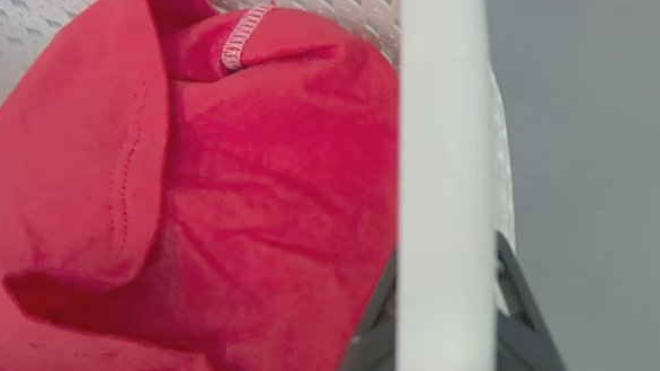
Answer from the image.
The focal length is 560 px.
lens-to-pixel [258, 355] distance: 7.1 inches
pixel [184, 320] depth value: 7.3 inches
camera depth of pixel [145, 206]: 7.2 inches
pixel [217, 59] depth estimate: 7.7 inches
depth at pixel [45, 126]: 8.1 inches
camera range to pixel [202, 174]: 7.4 inches
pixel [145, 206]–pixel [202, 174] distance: 0.7 inches
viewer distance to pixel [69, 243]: 7.5 inches
